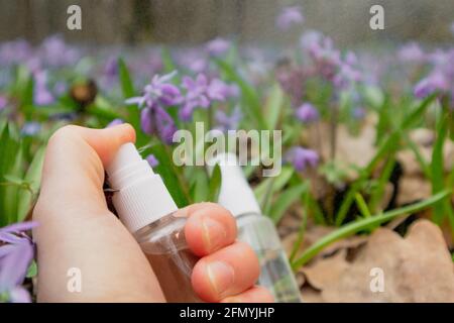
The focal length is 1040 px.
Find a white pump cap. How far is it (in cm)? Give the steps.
Location: (137, 190)
Endpoints: (119, 148), (151, 222)
Apparent size = sqrt((151 - 119)^2 + (222 - 148)^2) = 81 px
Physical size ≈ 3.2 cm
Depth = focal length * physical size / apparent size = 1040 * 3.2 / 81 = 41.1 cm
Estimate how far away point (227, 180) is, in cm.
49.1
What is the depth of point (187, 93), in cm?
52.6
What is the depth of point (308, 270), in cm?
54.6
